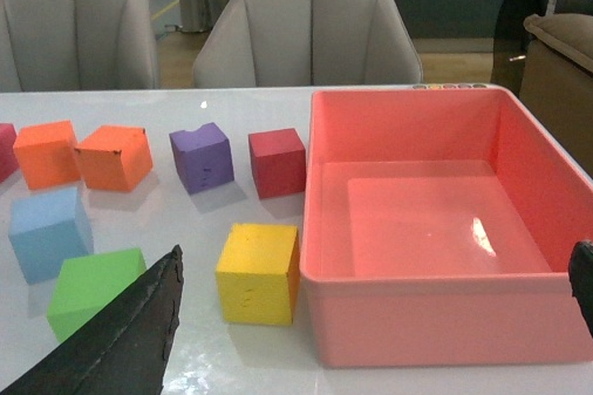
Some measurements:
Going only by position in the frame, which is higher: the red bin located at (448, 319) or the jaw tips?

the jaw tips

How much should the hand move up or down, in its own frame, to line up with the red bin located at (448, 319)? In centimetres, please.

19.6 cm down

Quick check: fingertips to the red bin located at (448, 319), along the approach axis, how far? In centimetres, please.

15.0 cm

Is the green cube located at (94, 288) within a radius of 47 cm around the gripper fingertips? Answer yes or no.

yes

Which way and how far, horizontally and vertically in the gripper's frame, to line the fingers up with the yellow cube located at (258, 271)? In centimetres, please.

5.7 cm to the left, 19.8 cm down

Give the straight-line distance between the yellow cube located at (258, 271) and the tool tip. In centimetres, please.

28.6 cm

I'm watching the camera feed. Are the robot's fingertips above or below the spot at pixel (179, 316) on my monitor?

above

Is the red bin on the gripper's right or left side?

right

